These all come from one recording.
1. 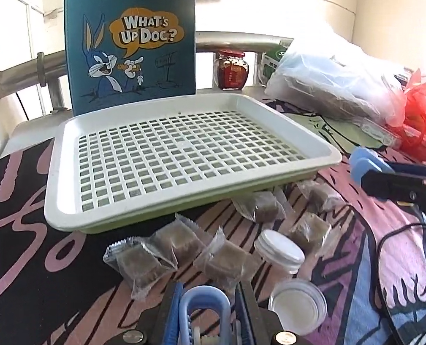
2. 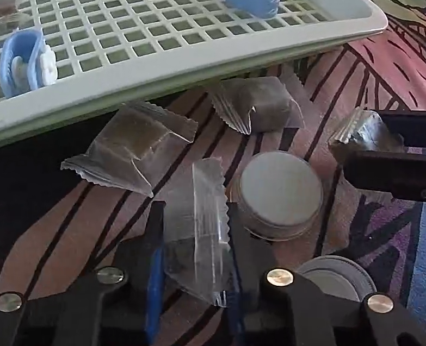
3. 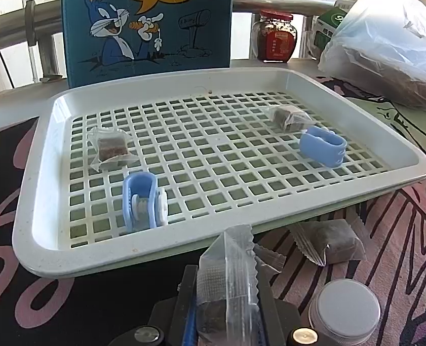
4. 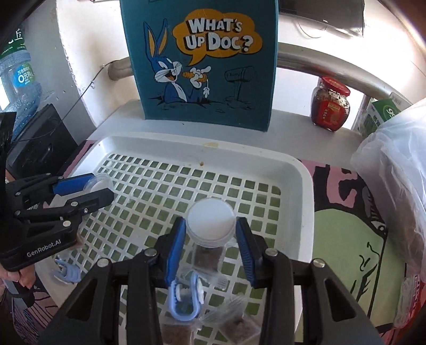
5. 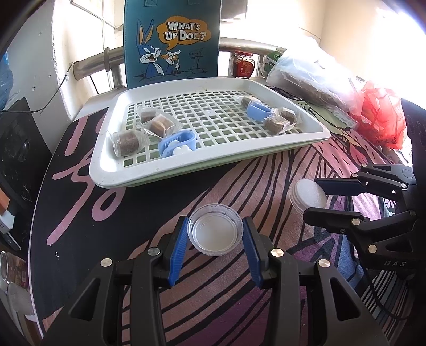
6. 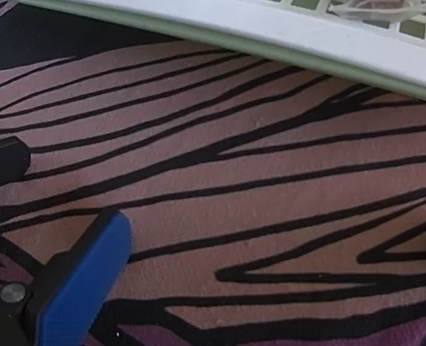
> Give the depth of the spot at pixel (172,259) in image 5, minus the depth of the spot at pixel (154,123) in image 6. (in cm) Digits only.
-7.0
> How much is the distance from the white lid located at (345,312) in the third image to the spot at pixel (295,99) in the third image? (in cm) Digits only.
29.0
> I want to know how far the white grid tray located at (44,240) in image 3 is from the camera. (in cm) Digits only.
15.2
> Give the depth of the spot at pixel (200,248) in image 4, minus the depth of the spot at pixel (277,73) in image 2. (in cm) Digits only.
-7.7
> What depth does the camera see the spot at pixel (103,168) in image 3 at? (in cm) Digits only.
22.8
